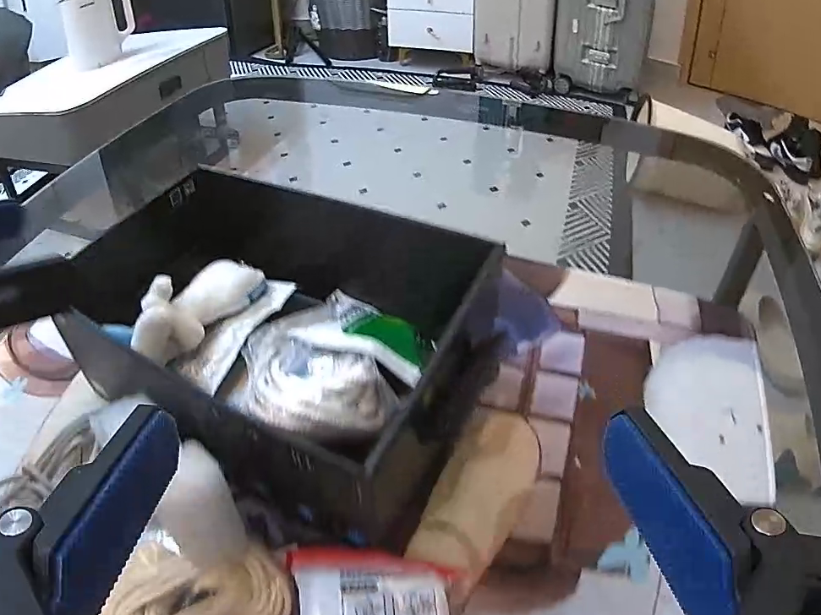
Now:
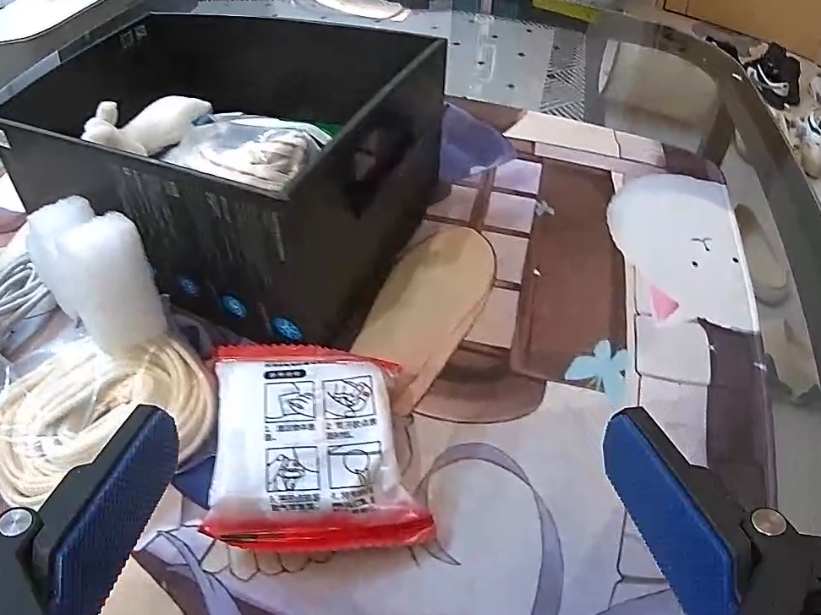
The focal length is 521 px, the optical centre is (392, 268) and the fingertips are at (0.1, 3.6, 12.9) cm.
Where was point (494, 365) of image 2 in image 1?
[535, 556]
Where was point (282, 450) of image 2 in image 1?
out of view
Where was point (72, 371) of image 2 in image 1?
[152, 564]
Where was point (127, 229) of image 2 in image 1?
[214, 472]
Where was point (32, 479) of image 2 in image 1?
out of view
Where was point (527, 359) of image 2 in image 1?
[565, 550]
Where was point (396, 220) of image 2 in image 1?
[453, 424]
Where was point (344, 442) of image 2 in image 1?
out of view
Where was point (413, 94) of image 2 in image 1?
[476, 313]
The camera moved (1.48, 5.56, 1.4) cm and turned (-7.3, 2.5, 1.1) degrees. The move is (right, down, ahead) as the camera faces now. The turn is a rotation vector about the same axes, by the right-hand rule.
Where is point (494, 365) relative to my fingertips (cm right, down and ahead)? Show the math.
Match in image 1: (535, 556)
Lens distortion: too large to triangulate
Estimated depth ≈ 17.8 cm
Right of the camera = (x − centre x) × depth / focal length = (494 − 392) × 17.8 / 521 = 3.5 cm
Down from the camera = (y − centre y) × depth / focal length = (365 − 268) × 17.8 / 521 = 3.3 cm
From the fingertips = (right, down, depth) − fingertips = (3.5, 3.3, 17.8) − (0.1, 3.6, 12.9) = (3.4, -0.3, 4.9) cm
Would closing now pinch that exact spot? no
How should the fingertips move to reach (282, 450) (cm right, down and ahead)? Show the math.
Match in image 1: out of view, so can't triangulate
Estimated depth ≈ 12.9 cm
Right of the camera ≈ -2.9 cm
Down from the camera ≈ 4.8 cm
From the fingertips = (right, down, depth) − fingertips = (-2.9, 4.8, 12.9) − (0.1, 3.6, 12.9) = (-3.0, 1.2, 0.0) cm
Would closing now pinch that exact spot? maybe
